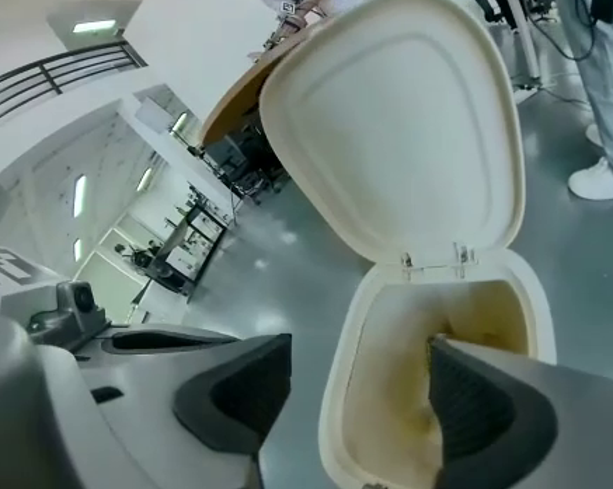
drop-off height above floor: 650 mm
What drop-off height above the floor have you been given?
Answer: The drop-off height you were given is 650 mm above the floor.
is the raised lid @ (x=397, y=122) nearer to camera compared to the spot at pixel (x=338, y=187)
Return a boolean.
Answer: True
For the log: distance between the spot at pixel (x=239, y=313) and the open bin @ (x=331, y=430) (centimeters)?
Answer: 125.0
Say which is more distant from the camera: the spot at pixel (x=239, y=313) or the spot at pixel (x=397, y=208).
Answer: spot at pixel (x=239, y=313)
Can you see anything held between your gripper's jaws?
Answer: No, nothing visible between them
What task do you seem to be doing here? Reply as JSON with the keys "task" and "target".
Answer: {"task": "apparently putting something into or reaching into a container", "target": "white bin"}
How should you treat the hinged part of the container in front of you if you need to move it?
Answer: Swing it gently about its hinge and avoid forcing it or pulling it sideways.
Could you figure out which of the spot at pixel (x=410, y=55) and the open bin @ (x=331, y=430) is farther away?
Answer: open bin @ (x=331, y=430)
